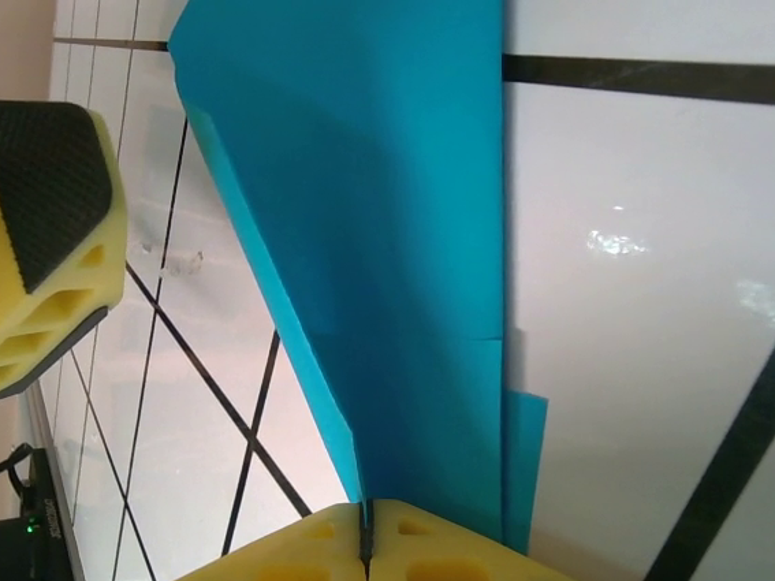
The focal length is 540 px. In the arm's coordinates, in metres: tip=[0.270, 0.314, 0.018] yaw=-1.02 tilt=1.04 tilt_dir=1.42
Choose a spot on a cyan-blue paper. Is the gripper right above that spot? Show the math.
Cyan-blue paper: at (346, 116)
Where the gripper would land: (412, 524)
Error right in the picture ≈ -0.003 m
Error up in the picture ≈ 0.078 m
Picture right, in the arm's axes = (cos(yaw), sin(yaw)) = (cos(-1.02), sin(-1.02)) = (0.523, -0.852)
Picture up, in the arm's axes = (-sin(yaw), cos(yaw)) = (0.852, 0.523)
Move = error right × picture right + error up × picture up = -0.003 × (0.523, -0.852) + 0.078 × (0.852, 0.523) = (0.065, 0.043) m
New position = tip + move = (0.270, 0.314) + (0.065, 0.043) = (0.335, 0.357) m
Distance to move = √(0.065² + 0.043²) = 0.078 m
Lined up (within 0.02 m)? 0.078 ≥ 0.02, so no
